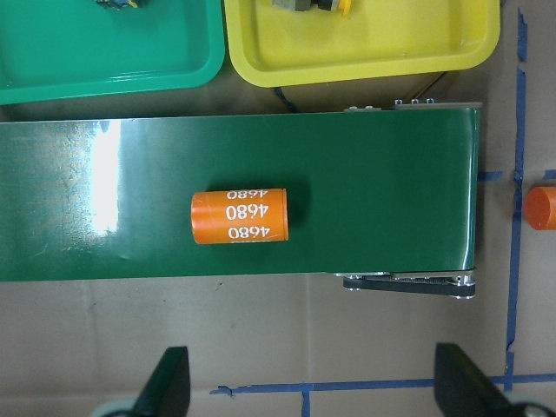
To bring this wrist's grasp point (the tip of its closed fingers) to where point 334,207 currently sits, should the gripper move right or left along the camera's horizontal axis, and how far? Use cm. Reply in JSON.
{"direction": "right", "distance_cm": 3.6}

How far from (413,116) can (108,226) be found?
29.5cm

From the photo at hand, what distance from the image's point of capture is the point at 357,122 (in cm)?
35.8

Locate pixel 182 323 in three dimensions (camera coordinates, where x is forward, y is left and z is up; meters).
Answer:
(0.460, 0.115, -0.135)

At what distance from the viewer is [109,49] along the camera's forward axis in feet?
1.370

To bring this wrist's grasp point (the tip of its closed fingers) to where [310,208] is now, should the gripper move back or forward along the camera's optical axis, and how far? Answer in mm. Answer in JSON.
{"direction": "forward", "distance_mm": 210}

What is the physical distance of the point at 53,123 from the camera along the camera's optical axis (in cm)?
36.0

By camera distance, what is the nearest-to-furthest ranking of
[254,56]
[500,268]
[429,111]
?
[429,111] < [254,56] < [500,268]

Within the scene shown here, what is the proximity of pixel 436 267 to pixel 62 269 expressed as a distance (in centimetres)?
35.1

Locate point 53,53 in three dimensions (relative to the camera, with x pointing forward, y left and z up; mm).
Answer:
(418, 240, 160)

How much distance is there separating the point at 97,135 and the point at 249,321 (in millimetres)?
254

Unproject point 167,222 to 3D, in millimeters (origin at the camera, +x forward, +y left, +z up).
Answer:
(372, 107, -16)

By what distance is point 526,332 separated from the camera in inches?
18.22

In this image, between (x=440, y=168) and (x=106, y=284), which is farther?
(x=106, y=284)

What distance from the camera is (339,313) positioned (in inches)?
18.05

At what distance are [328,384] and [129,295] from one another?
0.831 feet

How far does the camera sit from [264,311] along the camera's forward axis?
45.8 centimetres

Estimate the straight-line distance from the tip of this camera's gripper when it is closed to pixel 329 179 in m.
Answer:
0.225

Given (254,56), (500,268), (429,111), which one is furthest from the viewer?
(500,268)

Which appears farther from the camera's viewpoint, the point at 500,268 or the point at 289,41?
the point at 500,268

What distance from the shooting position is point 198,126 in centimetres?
35.9

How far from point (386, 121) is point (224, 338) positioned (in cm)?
29.7

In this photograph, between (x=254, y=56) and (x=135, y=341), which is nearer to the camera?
(x=254, y=56)

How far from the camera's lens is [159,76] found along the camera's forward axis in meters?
0.394

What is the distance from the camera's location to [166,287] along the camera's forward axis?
1.489 feet

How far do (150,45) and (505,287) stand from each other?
0.469 metres

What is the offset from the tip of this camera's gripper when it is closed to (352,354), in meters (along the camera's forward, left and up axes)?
(0.306, -0.069, -0.113)
